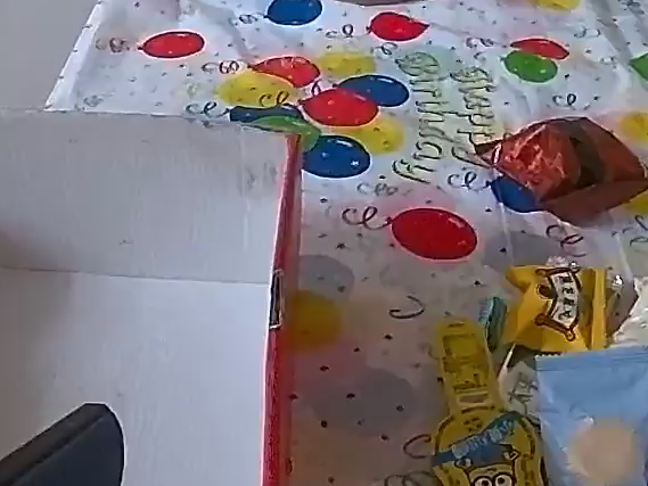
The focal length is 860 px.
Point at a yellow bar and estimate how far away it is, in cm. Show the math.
Position in the image: (555, 303)
Edges: (512, 307), (606, 313)
Apparent span = √((606 − 512)² + (313 − 307)²) = 94 px
Physical span ≈ 5.0 cm
Distance from the camera = focal length × physical span ÷ apparent span = 860 × 5.0 ÷ 94 = 45.7 cm
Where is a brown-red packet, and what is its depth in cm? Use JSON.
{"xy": [562, 161], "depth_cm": 50.6}
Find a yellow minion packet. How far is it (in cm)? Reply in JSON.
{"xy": [487, 451], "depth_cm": 38.8}
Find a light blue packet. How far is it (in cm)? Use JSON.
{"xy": [600, 428], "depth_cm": 36.9}
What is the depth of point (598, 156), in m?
0.51
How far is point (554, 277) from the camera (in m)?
0.44
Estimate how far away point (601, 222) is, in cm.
53.6
